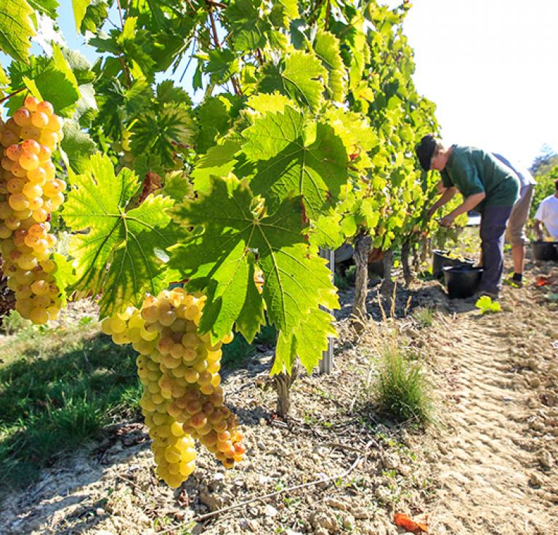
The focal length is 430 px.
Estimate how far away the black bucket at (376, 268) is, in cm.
754.3
